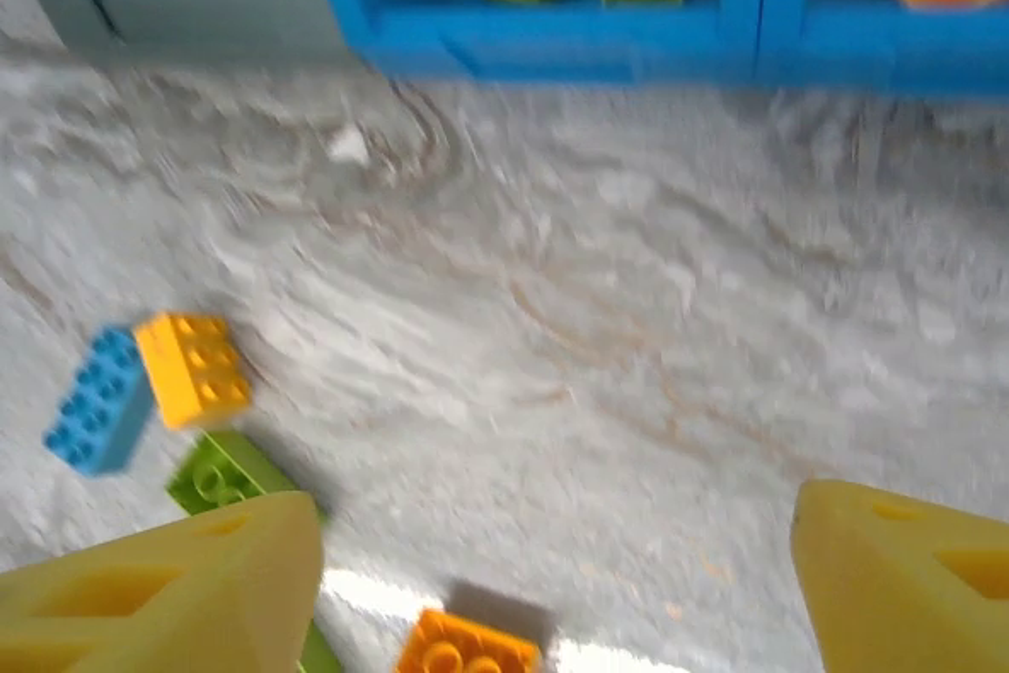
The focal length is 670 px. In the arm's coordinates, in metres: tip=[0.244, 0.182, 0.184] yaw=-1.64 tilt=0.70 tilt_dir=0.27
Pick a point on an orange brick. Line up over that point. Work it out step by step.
Orange brick: at (462, 648)
Spot straight below the gripper: (676, 447)
Gap right in the image ≈ -0.080 m
Gap up in the image ≈ -0.071 m
Image right, in the arm's axes = (cos(yaw), sin(yaw)) = (cos(-1.64), sin(-1.64)) = (-0.069, -0.998)
Image up, in the arm's axes = (-sin(yaw), cos(yaw)) = (0.998, -0.069)
Move = gap right × image right + gap up × image up = -0.080 × (-0.069, -0.998) + (-0.071) × (0.998, -0.069) = (-0.065, 0.085) m
New position = tip + move = (0.244, 0.182) + (-0.065, 0.085) = (0.179, 0.267) m
Length of the move = √((-0.065)² + 0.085²) = 0.107 m
Already lined up (within 0.02 m)? 0.107 ≥ 0.02, so no
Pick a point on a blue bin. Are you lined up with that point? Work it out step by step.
Blue bin: at (580, 34)
Spot straight below the gripper: (676, 447)
Gap right in the image ≈ -0.019 m
Gap up in the image ≈ 0.142 m
Image right, in the arm's axes = (cos(yaw), sin(yaw)) = (cos(-1.64), sin(-1.64)) = (-0.069, -0.998)
Image up, in the arm's axes = (-sin(yaw), cos(yaw)) = (0.998, -0.069)
Move = gap right × image right + gap up × image up = -0.019 × (-0.069, -0.998) + 0.142 × (0.998, -0.069) = (0.143, 0.009) m
New position = tip + move = (0.244, 0.182) + (0.143, 0.009) = (0.387, 0.191) m
Length of the move = √(0.143² + 0.009²) = 0.143 m
Lined up (within 0.02 m)? 0.143 ≥ 0.02, so no
